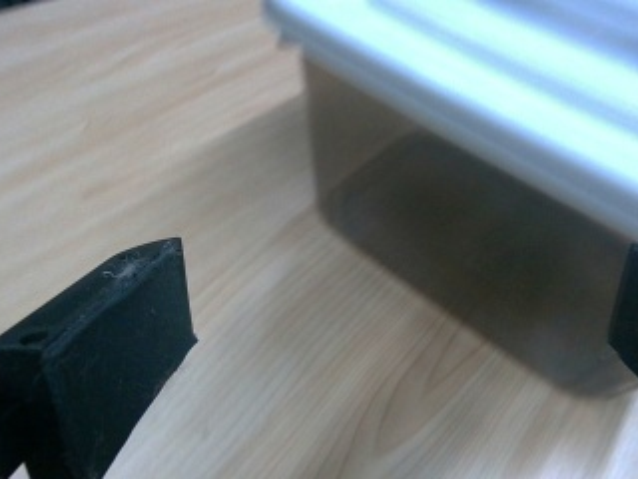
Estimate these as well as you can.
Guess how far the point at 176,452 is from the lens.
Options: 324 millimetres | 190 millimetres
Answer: 190 millimetres
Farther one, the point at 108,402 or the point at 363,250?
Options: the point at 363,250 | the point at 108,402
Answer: the point at 363,250
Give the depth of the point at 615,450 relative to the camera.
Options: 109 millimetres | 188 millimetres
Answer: 188 millimetres
